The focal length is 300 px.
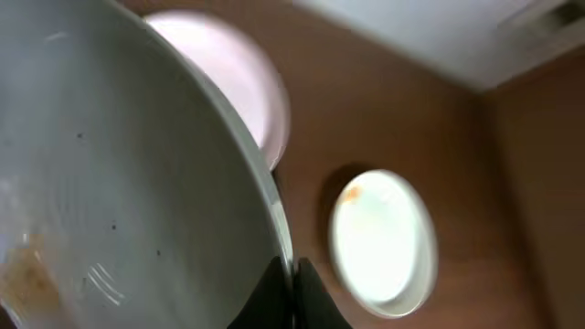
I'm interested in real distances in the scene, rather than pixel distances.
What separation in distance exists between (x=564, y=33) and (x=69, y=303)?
874 mm

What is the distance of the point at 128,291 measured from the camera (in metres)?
0.138

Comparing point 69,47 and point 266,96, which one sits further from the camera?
point 266,96

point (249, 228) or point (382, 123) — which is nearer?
point (249, 228)

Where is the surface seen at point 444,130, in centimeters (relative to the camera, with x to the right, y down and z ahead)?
(32.2, -6.9, 61.4)

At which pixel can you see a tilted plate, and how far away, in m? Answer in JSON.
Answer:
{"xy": [111, 184], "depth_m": 0.131}

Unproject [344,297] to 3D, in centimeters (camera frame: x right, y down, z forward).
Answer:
(6.4, 15.9, 34.9)

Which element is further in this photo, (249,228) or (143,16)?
(143,16)

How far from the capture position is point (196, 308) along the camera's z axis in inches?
4.91

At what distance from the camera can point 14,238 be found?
15.2cm

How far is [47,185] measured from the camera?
0.146 meters

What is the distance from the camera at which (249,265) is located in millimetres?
109

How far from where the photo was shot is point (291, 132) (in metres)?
0.388

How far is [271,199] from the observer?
0.098 m

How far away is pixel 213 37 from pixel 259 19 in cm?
12.8

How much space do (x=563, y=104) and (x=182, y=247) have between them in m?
0.863

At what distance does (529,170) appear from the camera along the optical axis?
0.692 meters

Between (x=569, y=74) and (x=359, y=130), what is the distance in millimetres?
568
